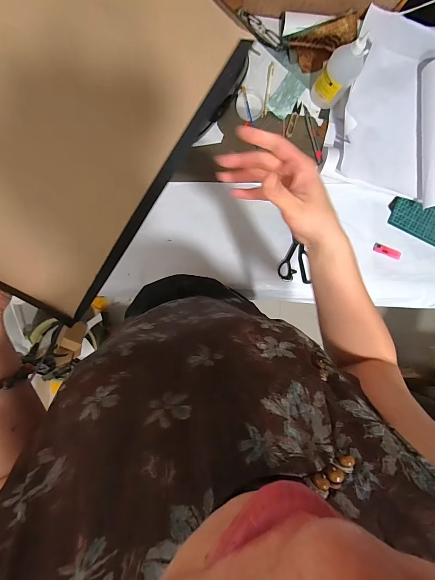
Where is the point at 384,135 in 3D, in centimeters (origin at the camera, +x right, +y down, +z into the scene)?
(43.7, -40.6, 76.5)

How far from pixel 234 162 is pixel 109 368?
0.262 meters

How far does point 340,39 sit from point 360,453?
3.134 ft

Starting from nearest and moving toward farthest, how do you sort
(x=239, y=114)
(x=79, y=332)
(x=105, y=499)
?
(x=105, y=499) → (x=239, y=114) → (x=79, y=332)

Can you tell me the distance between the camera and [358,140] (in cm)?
74.4

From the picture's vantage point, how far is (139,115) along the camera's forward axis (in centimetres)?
26.0

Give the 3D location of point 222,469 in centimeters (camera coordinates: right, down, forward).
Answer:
(0.3, 10.8, 17.7)

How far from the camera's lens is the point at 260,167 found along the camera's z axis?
1.119 ft

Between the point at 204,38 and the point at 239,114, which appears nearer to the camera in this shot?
the point at 204,38

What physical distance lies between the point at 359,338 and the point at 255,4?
0.869 metres

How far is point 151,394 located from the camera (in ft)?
0.778

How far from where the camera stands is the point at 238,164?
0.342 metres

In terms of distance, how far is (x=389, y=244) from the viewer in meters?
0.801

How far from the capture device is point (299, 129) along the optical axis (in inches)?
30.61

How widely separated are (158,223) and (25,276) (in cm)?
43.1

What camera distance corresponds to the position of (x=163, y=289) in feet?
1.923

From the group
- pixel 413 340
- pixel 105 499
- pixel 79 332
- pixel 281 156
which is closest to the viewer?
pixel 105 499

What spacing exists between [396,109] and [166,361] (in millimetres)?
880

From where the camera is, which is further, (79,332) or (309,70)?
(79,332)

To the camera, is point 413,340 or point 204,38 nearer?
point 204,38

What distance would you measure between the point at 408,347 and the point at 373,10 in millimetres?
1381

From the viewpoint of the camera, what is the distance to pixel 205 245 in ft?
2.485

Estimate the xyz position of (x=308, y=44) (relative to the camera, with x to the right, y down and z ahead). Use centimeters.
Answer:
(23.8, -63.9, 76.0)
